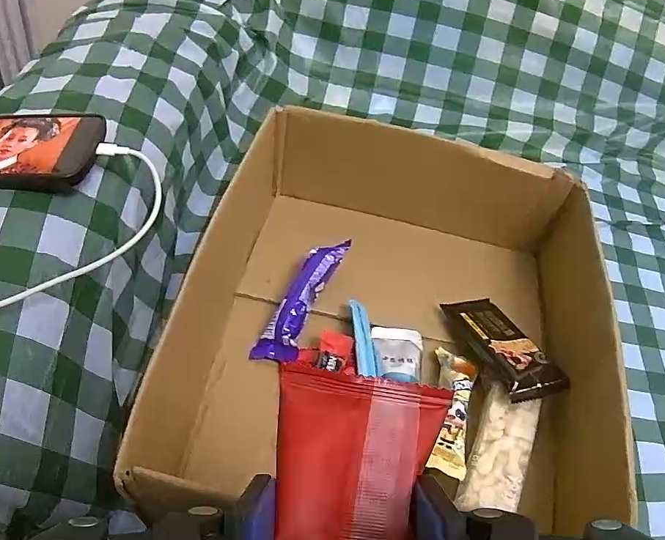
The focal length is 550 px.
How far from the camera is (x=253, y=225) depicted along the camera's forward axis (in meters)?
0.47

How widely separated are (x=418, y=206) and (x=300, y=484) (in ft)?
1.30

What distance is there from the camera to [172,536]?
3.31 inches

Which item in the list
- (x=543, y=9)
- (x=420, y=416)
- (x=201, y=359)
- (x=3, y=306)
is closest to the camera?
(x=420, y=416)

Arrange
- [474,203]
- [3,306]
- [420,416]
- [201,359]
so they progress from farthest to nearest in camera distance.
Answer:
[474,203], [201,359], [3,306], [420,416]

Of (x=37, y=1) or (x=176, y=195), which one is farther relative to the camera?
(x=37, y=1)

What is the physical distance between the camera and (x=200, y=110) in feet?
1.72

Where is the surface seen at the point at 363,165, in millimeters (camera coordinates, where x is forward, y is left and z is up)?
(489, -27, 96)

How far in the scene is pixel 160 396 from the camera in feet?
0.95

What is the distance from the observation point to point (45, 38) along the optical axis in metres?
0.91

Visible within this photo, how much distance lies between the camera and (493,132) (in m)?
0.67

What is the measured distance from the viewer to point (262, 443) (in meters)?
0.36

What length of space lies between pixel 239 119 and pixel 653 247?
52.5cm

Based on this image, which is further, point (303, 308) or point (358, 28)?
point (358, 28)

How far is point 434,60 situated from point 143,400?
595 millimetres

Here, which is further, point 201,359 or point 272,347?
point 272,347

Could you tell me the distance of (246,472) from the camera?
34.3cm

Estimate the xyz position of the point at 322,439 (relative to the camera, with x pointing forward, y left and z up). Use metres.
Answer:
(0.149, 0.003, -0.048)

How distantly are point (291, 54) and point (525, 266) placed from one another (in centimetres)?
40.2

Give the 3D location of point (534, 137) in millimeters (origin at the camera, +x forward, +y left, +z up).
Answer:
(675, -264, 183)

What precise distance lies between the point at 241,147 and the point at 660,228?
538 mm

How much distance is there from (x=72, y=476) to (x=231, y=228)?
0.21 metres

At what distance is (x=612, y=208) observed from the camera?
63.2cm
